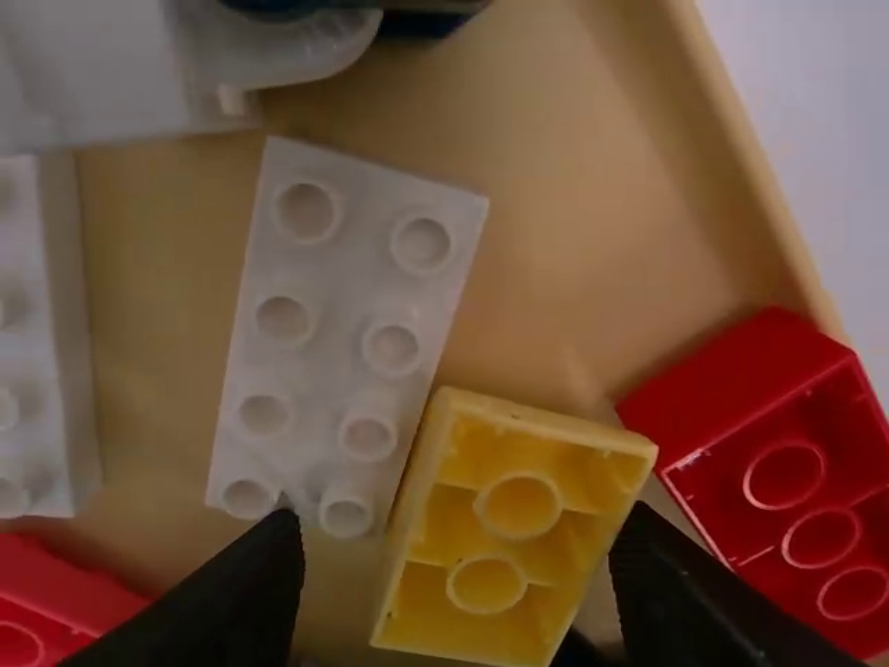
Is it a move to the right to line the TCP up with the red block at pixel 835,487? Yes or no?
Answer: yes
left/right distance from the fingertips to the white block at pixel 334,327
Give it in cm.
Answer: left by 1.9 centimetres
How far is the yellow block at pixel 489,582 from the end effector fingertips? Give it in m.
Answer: 0.011 metres
